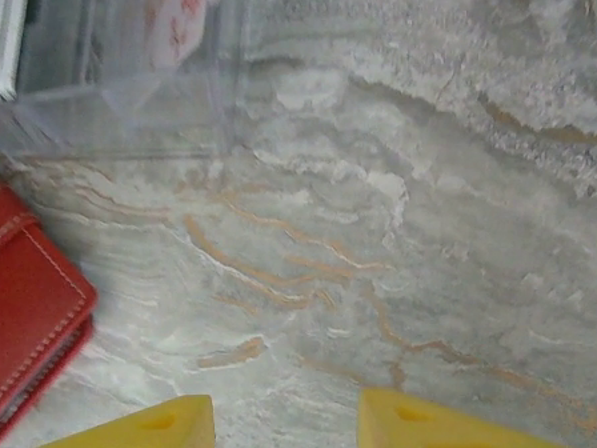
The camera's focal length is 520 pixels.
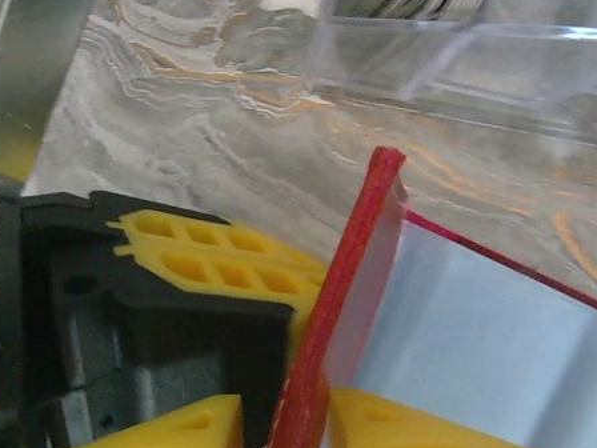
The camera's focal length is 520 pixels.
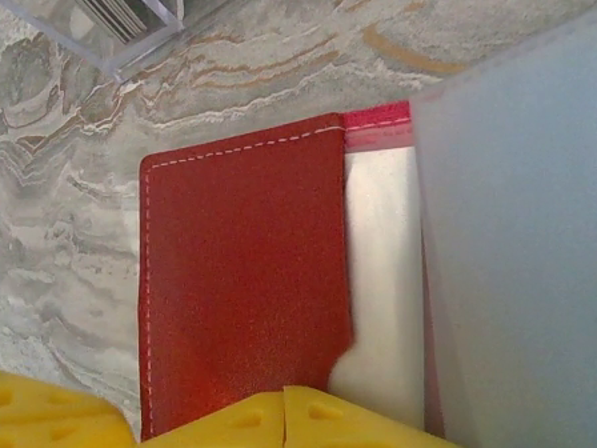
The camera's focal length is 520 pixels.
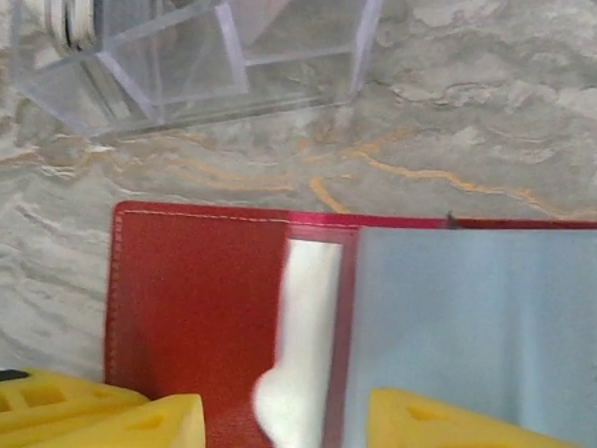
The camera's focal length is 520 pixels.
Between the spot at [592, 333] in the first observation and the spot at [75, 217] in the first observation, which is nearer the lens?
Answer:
The spot at [592, 333] in the first observation
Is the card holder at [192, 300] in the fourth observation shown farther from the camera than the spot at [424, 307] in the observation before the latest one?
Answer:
Yes
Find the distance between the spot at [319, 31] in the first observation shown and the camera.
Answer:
0.180 m
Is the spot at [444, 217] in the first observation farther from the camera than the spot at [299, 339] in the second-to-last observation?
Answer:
Yes
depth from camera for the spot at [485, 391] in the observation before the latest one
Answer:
0.075 m
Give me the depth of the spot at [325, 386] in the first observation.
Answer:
0.161 m
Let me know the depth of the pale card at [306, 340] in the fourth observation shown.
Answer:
0.137 m
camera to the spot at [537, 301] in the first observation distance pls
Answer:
0.150 m
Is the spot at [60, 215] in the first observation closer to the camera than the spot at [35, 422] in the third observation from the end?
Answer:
No
